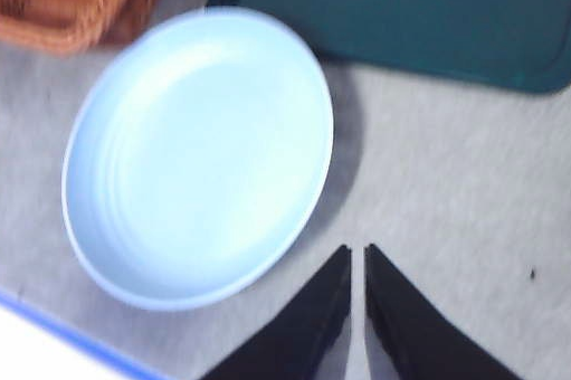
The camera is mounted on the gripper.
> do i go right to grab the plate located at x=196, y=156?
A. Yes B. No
B.
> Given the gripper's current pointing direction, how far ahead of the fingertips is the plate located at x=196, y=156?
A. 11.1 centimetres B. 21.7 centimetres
B.
